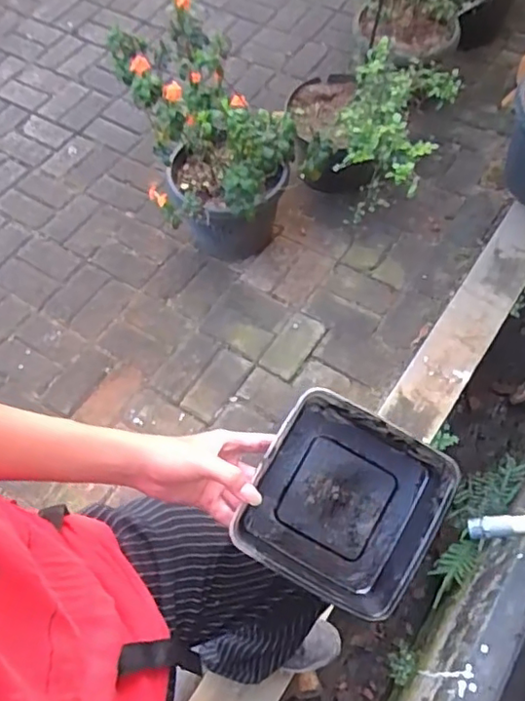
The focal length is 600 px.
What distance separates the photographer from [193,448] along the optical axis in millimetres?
519

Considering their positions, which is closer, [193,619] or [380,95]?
[193,619]

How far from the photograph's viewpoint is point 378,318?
5.591 ft

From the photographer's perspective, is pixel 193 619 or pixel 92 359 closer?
pixel 193 619

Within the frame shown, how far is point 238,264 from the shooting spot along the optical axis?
1.786 m

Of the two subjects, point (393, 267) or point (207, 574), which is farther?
point (393, 267)

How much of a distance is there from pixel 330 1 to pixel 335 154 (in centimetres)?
137.9

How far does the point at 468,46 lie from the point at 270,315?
148.3 centimetres

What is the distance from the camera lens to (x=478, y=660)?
43.23 inches

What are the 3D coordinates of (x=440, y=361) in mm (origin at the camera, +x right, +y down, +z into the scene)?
(415, 26, 1392)

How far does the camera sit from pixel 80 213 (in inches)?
75.41

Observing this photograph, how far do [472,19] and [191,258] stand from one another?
1.492 metres

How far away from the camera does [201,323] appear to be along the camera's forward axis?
5.520ft

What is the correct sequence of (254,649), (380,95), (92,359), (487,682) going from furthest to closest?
(92,359) > (380,95) > (487,682) > (254,649)

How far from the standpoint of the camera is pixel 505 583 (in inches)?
47.52

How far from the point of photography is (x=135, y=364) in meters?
1.620

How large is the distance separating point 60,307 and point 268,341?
61.5cm

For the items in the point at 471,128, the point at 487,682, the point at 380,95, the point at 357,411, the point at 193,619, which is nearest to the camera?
the point at 357,411

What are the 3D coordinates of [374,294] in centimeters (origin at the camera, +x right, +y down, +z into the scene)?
(32.5, -15.9, 174.3)

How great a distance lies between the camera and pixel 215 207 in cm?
161.8

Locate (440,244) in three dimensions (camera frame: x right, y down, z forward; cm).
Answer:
(54.3, -32.1, 184.0)

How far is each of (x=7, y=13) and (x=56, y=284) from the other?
1380 millimetres

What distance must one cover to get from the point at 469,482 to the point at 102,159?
1.547 meters
